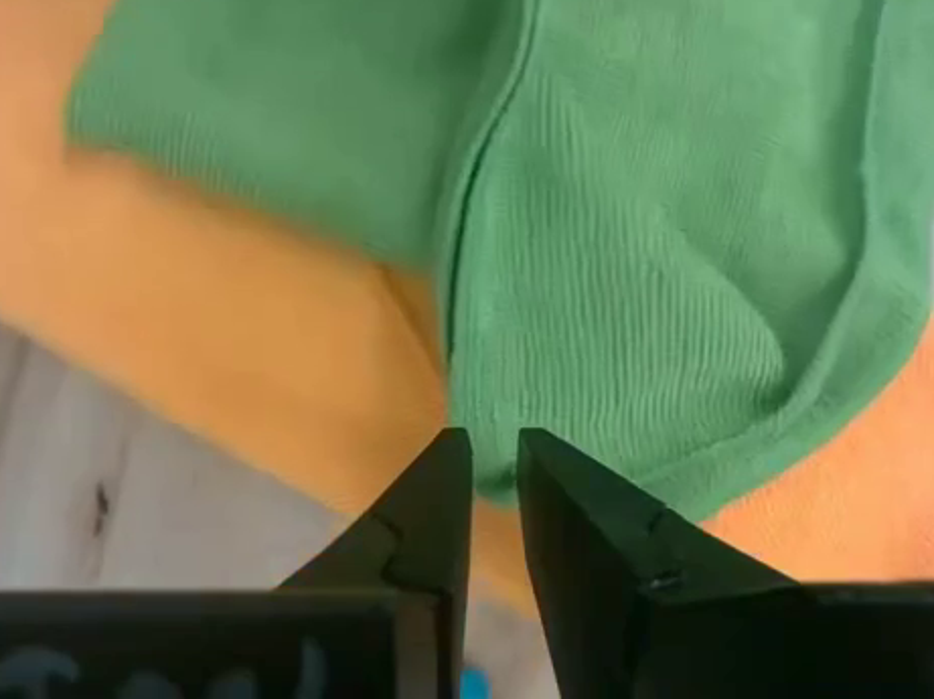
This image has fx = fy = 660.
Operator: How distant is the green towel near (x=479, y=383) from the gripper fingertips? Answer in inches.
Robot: 0.9 inches
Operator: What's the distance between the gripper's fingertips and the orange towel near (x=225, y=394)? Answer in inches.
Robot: 2.6 inches
